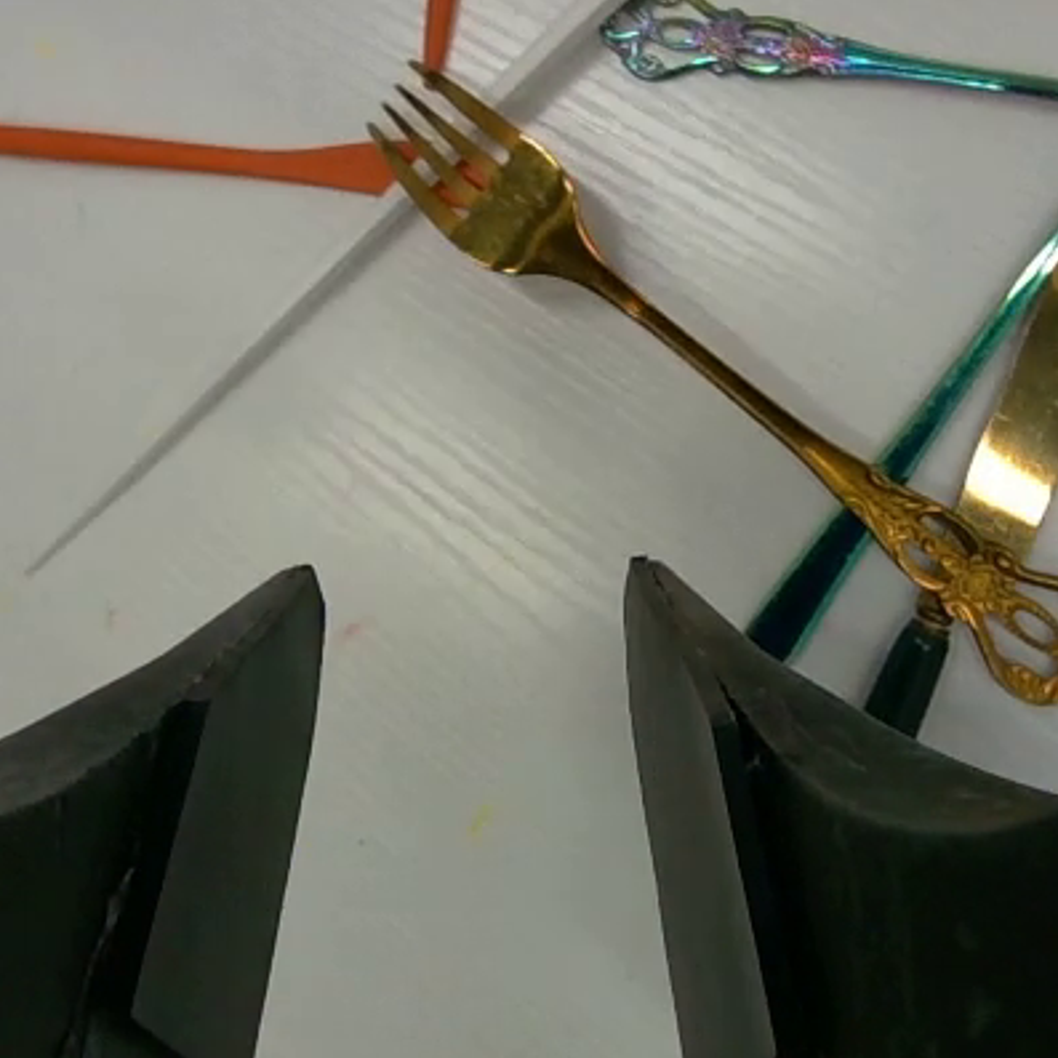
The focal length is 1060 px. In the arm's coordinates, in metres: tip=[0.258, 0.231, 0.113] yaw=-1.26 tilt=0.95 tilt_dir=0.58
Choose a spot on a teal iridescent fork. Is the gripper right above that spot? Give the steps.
Teal iridescent fork: pixel (1038, 283)
Spot straight below the gripper: (630, 544)
Offset right in the image: about 0.081 m
Offset up in the image: about 0.051 m
Image right, in the arm's axes = (cos(yaw), sin(yaw)) = (cos(-1.26), sin(-1.26)) = (0.306, -0.952)
Image up, in the arm's axes = (-sin(yaw), cos(yaw)) = (0.952, 0.306)
Move = offset right * image right + offset up * image up = 0.081 * (0.306, -0.952) + 0.051 * (0.952, 0.306) = (0.073, -0.062) m
New position = tip + move = (0.258, 0.231) + (0.073, -0.062) = (0.331, 0.169) m
Length of the move = sqrt(0.073^2 + (-0.062)^2) = 0.096 m
Lined up (within 0.02 m)? 0.096 >= 0.02, so no
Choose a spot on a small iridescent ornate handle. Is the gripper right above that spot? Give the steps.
Small iridescent ornate handle: pixel (824, 51)
Spot straight below the gripper: (630, 544)
Offset right in the image: about 0.044 m
Offset up in the image: about 0.100 m
Image right, in the arm's axes = (cos(yaw), sin(yaw)) = (cos(-1.26), sin(-1.26)) = (0.306, -0.952)
Image up, in the arm's axes = (-sin(yaw), cos(yaw)) = (0.952, 0.306)
Move = offset right * image right + offset up * image up = 0.044 * (0.306, -0.952) + 0.100 * (0.952, 0.306) = (0.109, -0.011) m
New position = tip + move = (0.258, 0.231) + (0.109, -0.011) = (0.367, 0.220) m
Length of the move = sqrt(0.109^2 + (-0.011)^2) = 0.110 m
Lined up (within 0.02 m)? 0.110 >= 0.02, so no
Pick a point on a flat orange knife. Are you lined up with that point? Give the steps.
Flat orange knife: pixel (158, 150)
Spot straight below the gripper: (630, 544)
Offset right in the image: about -0.120 m
Offset up in the image: about 0.100 m
Image right, in the arm's axes = (cos(yaw), sin(yaw)) = (cos(-1.26), sin(-1.26)) = (0.306, -0.952)
Image up, in the arm's axes = (-sin(yaw), cos(yaw)) = (0.952, 0.306)
Move = offset right * image right + offset up * image up = -0.120 * (0.306, -0.952) + 0.100 * (0.952, 0.306) = (0.058, 0.145) m
New position = tip + move = (0.258, 0.231) + (0.058, 0.145) = (0.316, 0.376) m
Length of the move = sqrt(0.058^2 + 0.145^2) = 0.156 m
Lined up (within 0.02 m)? 0.156 >= 0.02, so no
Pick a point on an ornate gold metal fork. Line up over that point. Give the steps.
Ornate gold metal fork: pixel (718, 377)
Spot straight below the gripper: (630, 544)
Offset right in the image: about 0.021 m
Offset up in the image: about 0.035 m
Image right, in the arm's axes = (cos(yaw), sin(yaw)) = (cos(-1.26), sin(-1.26)) = (0.306, -0.952)
Image up, in the arm's axes = (-sin(yaw), cos(yaw)) = (0.952, 0.306)
Move = offset right * image right + offset up * image up = 0.021 * (0.306, -0.952) + 0.035 * (0.952, 0.306) = (0.040, -0.009) m
New position = tip + move = (0.258, 0.231) + (0.040, -0.009) = (0.298, 0.222) m
Length of the move = sqrt(0.040^2 + (-0.009)^2) = 0.041 m
Lined up to begin with (within 0.02 m)? 0.041 >= 0.02, so no
